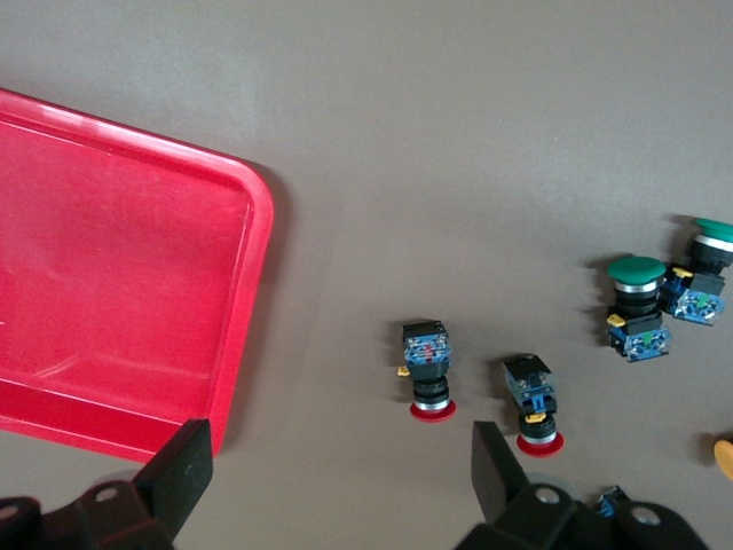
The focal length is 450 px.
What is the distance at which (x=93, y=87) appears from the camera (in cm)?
32.1

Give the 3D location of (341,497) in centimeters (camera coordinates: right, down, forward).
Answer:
(-2.7, 20.6, 41.8)

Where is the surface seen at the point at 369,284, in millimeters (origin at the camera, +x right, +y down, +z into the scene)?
(-1, 4, 363)

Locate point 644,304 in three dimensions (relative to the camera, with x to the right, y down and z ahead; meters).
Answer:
(0.211, 0.019, 0.340)

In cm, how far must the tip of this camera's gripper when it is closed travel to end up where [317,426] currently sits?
24.6

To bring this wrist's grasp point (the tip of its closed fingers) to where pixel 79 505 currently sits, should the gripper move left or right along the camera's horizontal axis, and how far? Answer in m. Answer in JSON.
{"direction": "left", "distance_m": 0.056}

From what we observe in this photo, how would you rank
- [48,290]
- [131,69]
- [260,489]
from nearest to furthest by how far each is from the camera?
[131,69], [48,290], [260,489]

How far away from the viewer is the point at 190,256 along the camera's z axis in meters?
0.353

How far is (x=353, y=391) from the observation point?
0.389 metres

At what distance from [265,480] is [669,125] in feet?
1.479

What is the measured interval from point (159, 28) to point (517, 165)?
27.8cm

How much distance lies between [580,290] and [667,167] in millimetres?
113

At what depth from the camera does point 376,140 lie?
0.333 m

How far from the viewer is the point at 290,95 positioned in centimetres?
32.4

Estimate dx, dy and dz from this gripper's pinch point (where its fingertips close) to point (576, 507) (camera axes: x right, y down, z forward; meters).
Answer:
(0.058, -0.009, -0.062)

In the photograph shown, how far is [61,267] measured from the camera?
1.164 ft

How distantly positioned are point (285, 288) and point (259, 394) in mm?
101

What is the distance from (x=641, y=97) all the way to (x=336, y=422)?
0.357m

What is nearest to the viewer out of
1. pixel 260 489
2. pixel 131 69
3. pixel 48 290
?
pixel 131 69

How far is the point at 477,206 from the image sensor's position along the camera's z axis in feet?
1.138

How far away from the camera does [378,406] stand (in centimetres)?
39.3

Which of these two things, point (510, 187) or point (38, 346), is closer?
point (510, 187)

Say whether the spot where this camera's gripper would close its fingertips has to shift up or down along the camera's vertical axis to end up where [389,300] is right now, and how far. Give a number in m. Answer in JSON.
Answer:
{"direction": "up", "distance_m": 0.045}

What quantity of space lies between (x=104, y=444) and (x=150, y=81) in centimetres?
29.2

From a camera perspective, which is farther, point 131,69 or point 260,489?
point 260,489

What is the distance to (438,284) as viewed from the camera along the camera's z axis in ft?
1.193

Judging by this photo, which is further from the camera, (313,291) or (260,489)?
(260,489)
